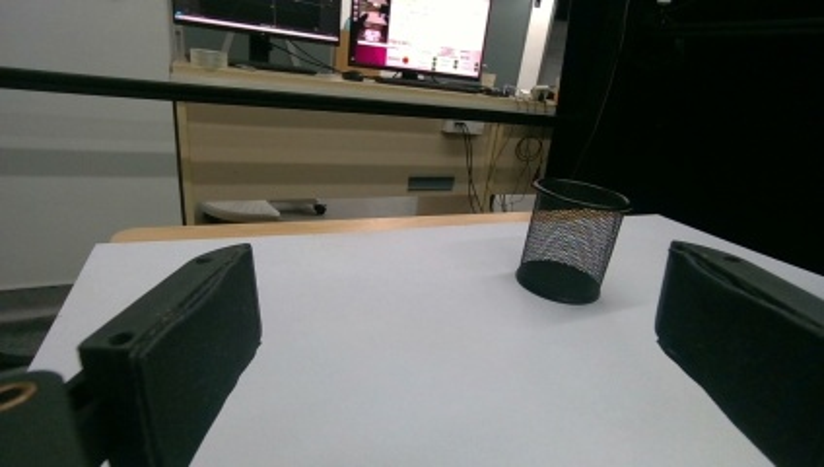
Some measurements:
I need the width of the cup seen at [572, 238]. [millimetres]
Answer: 76
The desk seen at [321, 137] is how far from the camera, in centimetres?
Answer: 147.6
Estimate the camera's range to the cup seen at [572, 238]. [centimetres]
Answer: 37.2
